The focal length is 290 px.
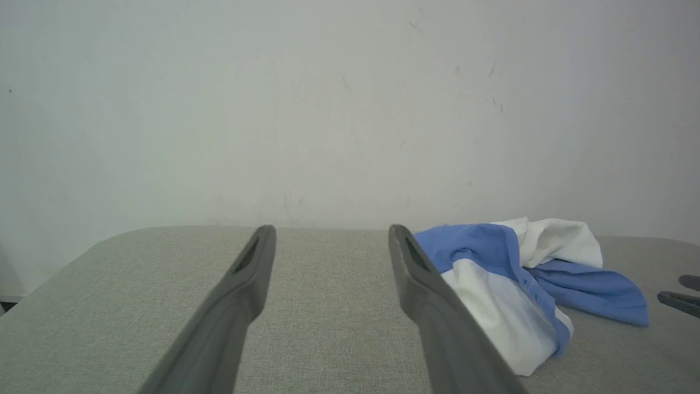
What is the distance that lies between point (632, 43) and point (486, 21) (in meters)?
0.291

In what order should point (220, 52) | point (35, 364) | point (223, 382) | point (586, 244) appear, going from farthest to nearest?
point (220, 52) → point (586, 244) → point (35, 364) → point (223, 382)

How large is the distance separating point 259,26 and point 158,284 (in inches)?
16.75

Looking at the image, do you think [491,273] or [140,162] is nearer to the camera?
[491,273]

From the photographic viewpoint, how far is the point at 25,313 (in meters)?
0.286

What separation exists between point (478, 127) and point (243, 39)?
1.521 ft

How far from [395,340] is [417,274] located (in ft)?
0.683

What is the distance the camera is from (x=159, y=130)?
53.7cm

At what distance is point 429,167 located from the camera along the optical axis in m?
0.597

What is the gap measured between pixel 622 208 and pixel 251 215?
85.2 cm

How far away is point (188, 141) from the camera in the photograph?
0.550 metres

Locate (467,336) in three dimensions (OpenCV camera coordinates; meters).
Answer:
(0.026, 0.031, 0.065)

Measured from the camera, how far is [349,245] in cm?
41.4

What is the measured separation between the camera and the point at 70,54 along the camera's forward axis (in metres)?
0.472

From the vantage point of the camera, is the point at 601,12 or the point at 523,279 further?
the point at 601,12

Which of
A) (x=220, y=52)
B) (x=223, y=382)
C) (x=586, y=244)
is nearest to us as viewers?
(x=223, y=382)

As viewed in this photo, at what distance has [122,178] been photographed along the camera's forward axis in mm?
575

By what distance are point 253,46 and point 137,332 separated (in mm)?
452

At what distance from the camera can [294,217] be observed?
63.1 centimetres

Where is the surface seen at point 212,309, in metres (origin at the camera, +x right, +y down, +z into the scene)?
(-0.032, 0.026, 0.065)

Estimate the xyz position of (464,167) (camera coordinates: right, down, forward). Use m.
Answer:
(0.236, -0.060, 0.601)

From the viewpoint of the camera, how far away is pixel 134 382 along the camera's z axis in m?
0.216

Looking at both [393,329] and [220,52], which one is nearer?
[393,329]
